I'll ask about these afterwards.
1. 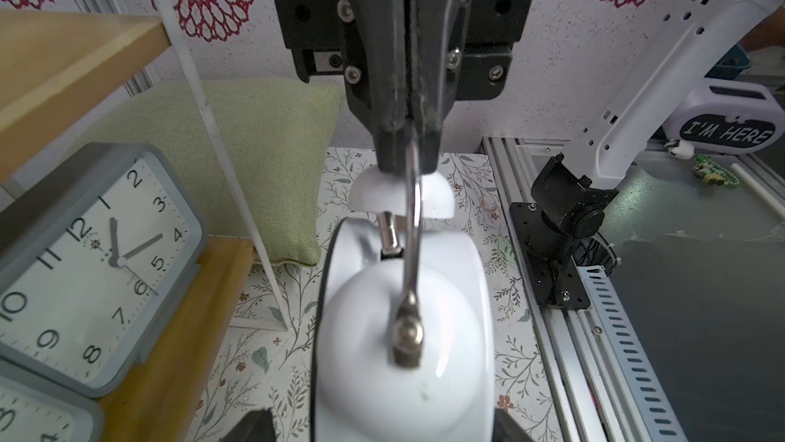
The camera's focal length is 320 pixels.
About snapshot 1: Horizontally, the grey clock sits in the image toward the left.
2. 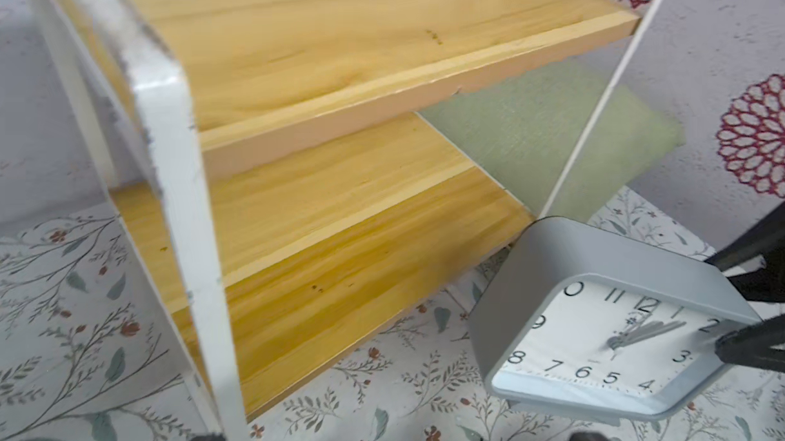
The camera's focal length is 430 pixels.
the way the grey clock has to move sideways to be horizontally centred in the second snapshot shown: left.
